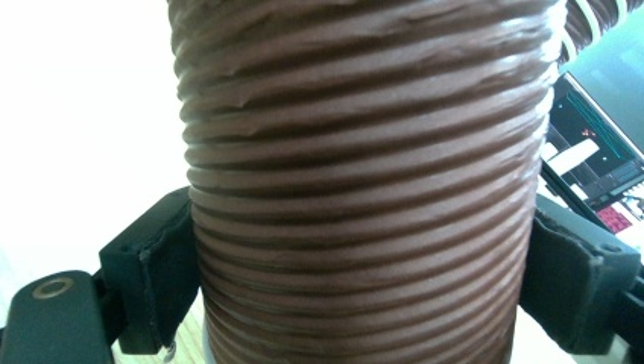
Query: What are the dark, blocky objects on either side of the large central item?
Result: They are the jaws of the gripper.
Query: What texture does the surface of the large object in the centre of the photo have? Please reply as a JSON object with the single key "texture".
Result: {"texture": "ridged"}
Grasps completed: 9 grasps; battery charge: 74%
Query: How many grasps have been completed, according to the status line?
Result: The status line states that 9 grasps have been completed.
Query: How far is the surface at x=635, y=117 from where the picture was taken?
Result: 1.528 metres.
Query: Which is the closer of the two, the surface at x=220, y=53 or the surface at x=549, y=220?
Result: The surface at x=220, y=53.
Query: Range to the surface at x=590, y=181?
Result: 1.667 metres.
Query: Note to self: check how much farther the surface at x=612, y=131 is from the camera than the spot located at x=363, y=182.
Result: 1.513 metres.
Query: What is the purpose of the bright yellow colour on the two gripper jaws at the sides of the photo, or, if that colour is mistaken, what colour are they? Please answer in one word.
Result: Black
